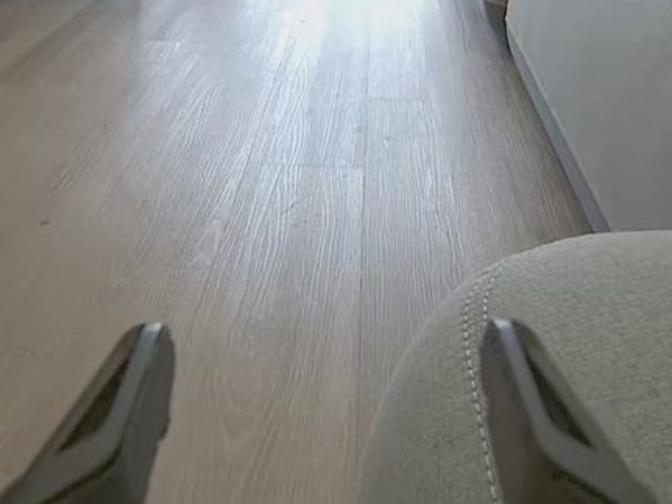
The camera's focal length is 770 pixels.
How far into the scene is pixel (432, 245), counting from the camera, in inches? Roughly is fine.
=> 40
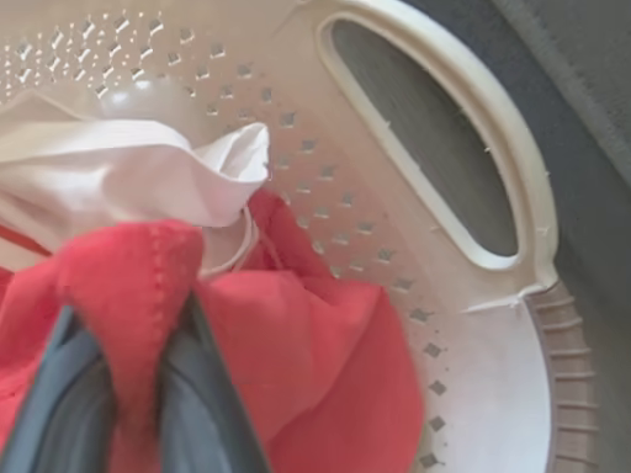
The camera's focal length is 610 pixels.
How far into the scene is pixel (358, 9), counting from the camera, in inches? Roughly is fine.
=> 7
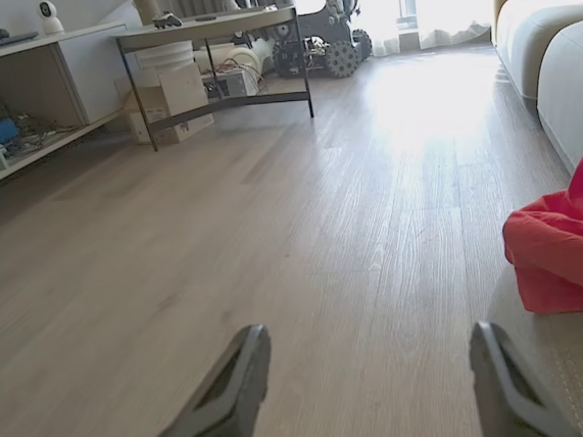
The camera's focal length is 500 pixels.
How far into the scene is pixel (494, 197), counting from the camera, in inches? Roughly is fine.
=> 52
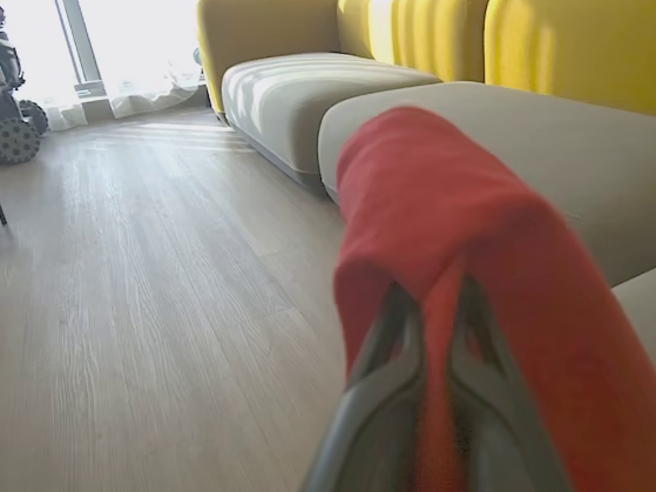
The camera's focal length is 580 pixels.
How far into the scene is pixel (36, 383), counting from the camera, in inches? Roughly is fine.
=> 51
